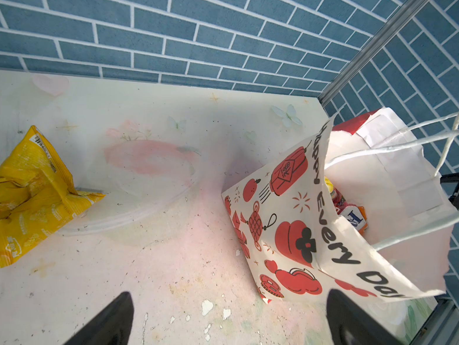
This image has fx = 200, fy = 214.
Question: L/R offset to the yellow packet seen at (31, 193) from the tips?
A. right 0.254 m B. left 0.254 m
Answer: B

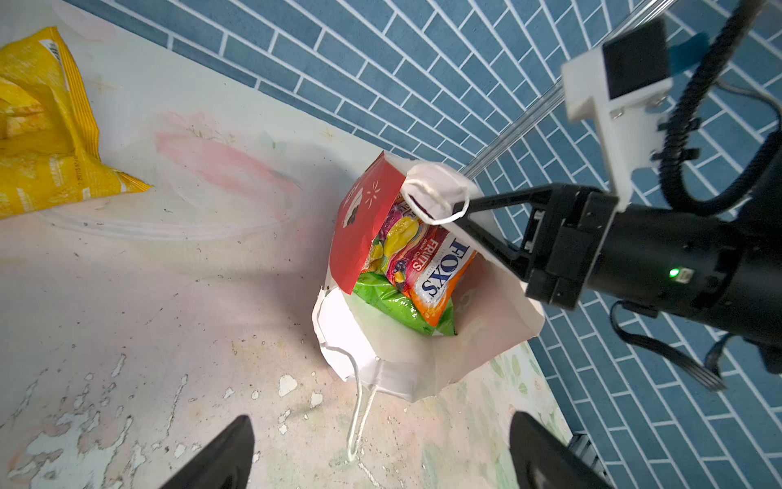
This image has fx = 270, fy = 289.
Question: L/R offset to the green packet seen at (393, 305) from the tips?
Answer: right 0.017 m

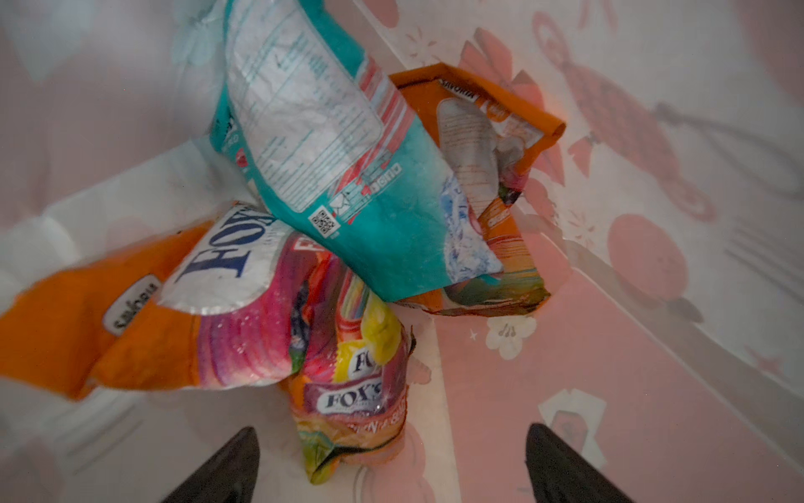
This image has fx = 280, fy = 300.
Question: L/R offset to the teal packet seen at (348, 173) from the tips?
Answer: left 0.016 m

